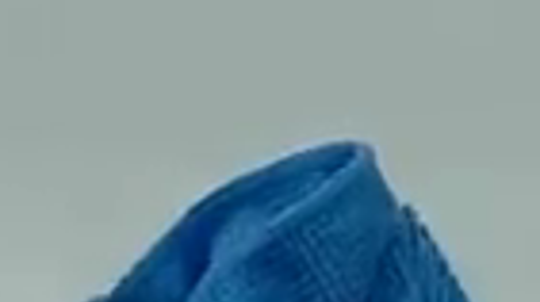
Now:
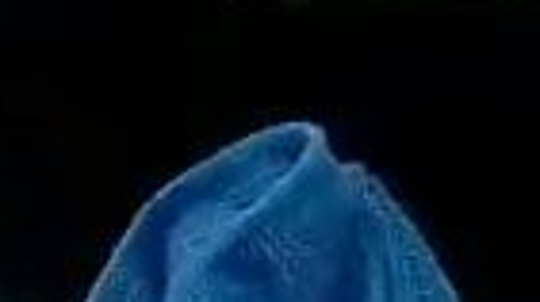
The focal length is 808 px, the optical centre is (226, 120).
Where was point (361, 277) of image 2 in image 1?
moved
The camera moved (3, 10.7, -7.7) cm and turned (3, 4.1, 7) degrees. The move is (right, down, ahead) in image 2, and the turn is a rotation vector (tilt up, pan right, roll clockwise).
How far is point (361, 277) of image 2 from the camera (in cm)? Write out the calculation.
Match in image 1: it moved, so can't triangulate
Depth by eye ≈ 12.1 cm
